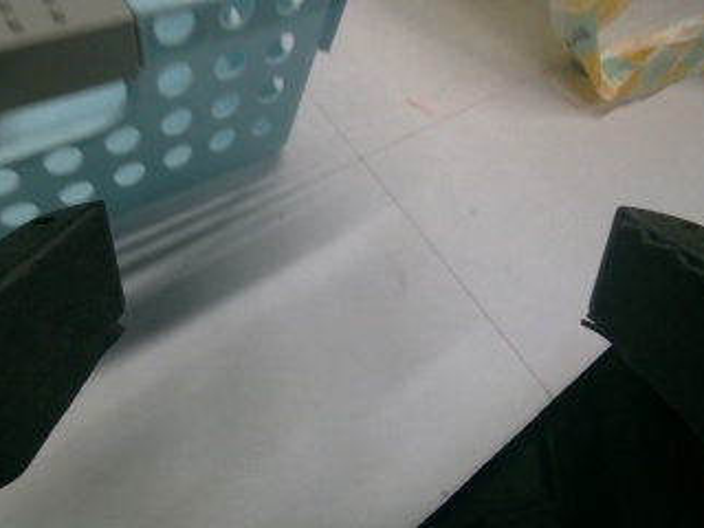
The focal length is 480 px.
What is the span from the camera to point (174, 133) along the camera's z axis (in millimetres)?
128

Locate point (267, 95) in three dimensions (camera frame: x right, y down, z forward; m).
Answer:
(-0.025, -0.050, 0.140)

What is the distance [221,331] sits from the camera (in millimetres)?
142

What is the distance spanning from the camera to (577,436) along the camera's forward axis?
157 millimetres

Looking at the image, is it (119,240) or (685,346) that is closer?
(685,346)

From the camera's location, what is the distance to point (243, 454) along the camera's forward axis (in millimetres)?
129

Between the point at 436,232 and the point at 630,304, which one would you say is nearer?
the point at 630,304

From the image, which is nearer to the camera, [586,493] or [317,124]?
[586,493]

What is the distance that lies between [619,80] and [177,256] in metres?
0.222

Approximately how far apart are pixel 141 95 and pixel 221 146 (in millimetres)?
41

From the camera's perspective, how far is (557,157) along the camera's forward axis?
0.216 metres

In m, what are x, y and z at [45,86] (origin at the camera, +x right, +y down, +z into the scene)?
(-0.052, -0.030, 0.077)

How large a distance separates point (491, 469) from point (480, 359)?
0.111ft

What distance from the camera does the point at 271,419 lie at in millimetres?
135

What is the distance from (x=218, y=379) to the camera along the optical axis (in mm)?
136

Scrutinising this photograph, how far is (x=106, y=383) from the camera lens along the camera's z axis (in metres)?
0.127

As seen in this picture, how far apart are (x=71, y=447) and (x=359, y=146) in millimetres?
139

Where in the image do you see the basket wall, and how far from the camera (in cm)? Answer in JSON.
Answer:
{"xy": [133, 141], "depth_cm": 12.0}
